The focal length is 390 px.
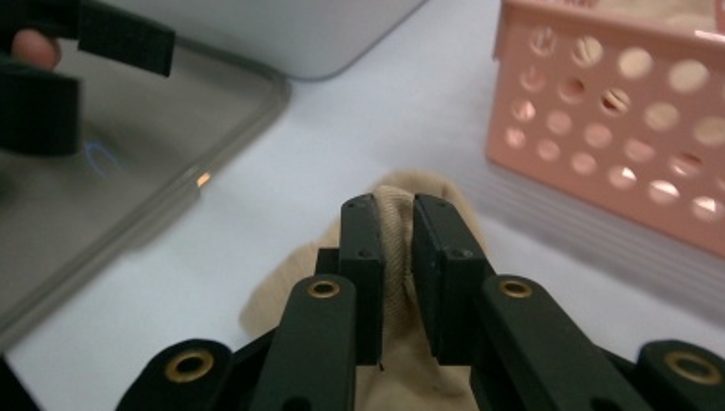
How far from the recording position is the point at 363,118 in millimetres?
226

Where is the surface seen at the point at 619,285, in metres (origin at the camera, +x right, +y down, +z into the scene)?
(0.100, 0.031, 0.151)

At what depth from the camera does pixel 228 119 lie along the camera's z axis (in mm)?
227

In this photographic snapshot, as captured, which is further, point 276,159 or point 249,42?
point 249,42

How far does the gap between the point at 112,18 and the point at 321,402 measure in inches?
7.97

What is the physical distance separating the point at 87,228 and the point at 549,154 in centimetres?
21.3

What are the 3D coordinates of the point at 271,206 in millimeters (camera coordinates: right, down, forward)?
(-43, 0, 187)

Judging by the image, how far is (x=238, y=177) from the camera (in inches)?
7.90

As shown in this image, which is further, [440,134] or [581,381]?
[440,134]

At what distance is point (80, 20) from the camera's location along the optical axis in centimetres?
17.6

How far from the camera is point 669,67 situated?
121mm

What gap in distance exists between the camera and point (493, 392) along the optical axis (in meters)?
0.066

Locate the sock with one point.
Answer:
(284,296)

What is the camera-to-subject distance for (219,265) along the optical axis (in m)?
0.168

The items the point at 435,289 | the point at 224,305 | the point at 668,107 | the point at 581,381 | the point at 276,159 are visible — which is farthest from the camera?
the point at 276,159

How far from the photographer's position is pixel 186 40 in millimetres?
284

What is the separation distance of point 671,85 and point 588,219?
65mm

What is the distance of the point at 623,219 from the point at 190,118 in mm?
232
